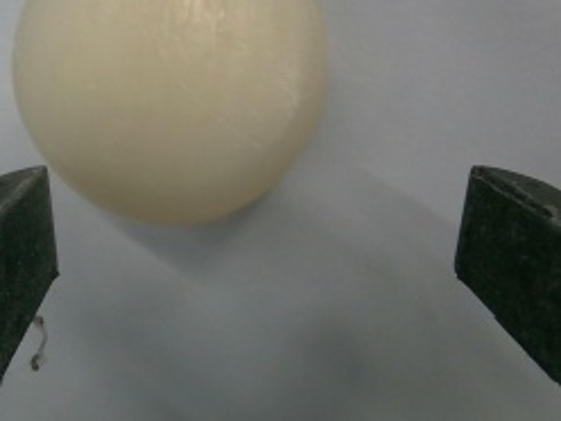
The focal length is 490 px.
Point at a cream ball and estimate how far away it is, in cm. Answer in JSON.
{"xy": [173, 41], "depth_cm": 9.2}
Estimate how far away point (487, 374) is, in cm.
11.4
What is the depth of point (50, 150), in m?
0.098
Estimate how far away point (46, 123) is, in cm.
9.7
